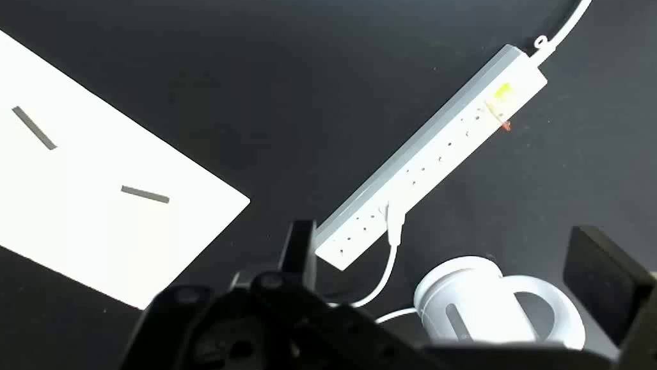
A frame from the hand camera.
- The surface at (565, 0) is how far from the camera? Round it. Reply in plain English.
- 0.49 m from the camera.
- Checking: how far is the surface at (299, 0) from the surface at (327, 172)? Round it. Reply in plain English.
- Around 0.20 m, point to point.
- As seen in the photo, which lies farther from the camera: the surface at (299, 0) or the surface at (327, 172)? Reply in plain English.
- The surface at (327, 172) lies farther out.
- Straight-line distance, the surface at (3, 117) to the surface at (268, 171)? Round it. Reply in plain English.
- roughly 0.26 m
